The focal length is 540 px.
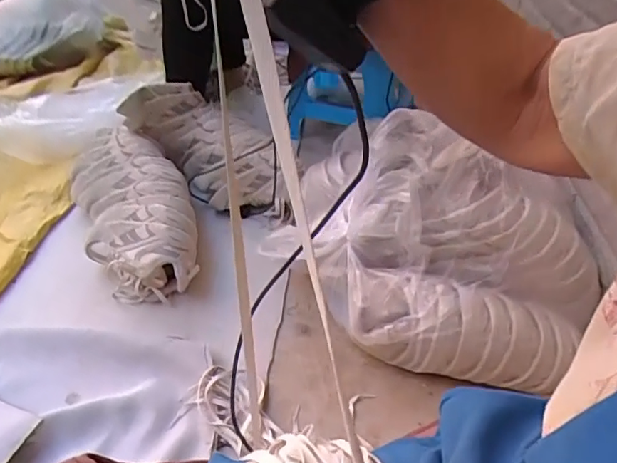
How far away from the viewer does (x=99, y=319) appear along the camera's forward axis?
938mm

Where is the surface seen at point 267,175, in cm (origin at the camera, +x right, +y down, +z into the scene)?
(-9.1, -12.5, 119.3)

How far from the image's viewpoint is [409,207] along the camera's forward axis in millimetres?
819

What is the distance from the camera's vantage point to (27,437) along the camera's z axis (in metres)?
0.747

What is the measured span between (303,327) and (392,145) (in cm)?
36.5

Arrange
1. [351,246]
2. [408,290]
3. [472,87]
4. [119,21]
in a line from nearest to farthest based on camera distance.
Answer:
[472,87], [408,290], [351,246], [119,21]

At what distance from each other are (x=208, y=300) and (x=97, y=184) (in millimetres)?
392

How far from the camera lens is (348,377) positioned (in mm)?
894

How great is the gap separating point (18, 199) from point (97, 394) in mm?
603

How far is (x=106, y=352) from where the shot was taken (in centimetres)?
90.1

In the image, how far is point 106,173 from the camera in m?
1.163

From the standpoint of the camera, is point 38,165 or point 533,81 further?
point 38,165

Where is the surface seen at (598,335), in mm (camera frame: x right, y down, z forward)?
(151, 54, 280)

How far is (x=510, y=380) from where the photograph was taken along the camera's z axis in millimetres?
812

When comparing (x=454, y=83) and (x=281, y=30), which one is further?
(x=454, y=83)

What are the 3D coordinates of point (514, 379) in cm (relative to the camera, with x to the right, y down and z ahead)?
(31.1, 22.3, 81.0)

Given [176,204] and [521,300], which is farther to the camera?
[176,204]

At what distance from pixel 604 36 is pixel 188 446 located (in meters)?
0.720

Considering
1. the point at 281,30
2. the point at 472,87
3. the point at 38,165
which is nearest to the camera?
the point at 281,30

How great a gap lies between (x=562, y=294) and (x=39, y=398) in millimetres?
856

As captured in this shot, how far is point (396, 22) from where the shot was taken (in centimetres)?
31.9

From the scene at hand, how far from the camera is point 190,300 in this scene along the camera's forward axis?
3.266ft

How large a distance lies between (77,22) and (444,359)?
1.787 metres
